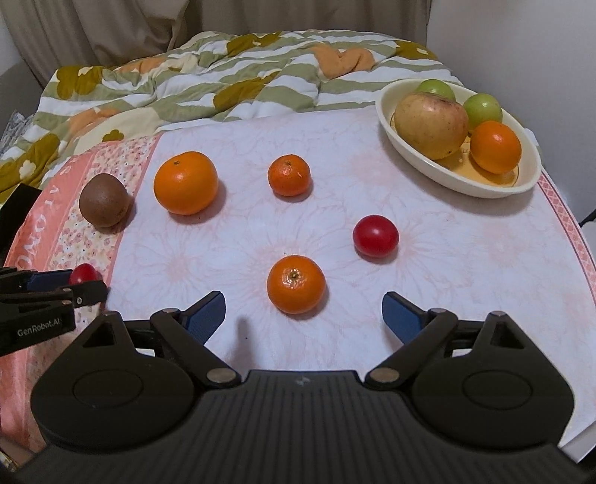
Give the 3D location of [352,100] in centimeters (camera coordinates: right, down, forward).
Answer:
(13.2, -33.5, 66.1)

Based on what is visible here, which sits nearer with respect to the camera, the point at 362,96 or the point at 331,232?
the point at 331,232

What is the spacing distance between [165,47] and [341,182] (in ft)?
4.392

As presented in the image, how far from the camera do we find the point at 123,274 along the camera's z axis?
0.200 m

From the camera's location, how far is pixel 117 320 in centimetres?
7.5

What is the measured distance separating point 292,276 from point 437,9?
4.418 ft

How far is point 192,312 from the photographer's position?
10.1cm

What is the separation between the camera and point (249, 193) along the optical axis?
24.1 centimetres

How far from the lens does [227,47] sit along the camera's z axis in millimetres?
884

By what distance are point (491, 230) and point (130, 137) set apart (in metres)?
0.780

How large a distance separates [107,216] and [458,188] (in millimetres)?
313

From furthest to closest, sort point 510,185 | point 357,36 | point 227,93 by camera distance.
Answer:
point 357,36
point 227,93
point 510,185

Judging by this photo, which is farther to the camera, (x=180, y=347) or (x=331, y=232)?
(x=331, y=232)

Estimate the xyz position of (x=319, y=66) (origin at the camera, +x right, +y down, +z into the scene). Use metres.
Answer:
(0.051, -0.468, 0.700)

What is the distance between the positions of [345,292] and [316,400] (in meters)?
0.140

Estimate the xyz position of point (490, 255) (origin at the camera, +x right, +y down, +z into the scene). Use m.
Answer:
(0.158, 0.022, 0.193)

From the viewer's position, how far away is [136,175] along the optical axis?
0.268 metres

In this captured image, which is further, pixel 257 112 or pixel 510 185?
pixel 257 112

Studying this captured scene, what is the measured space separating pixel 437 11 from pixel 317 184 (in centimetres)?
124.5

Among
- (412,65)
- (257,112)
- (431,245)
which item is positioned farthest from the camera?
(412,65)

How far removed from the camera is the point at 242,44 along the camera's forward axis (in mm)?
908

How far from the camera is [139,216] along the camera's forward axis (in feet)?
0.766

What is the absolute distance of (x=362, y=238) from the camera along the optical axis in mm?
189
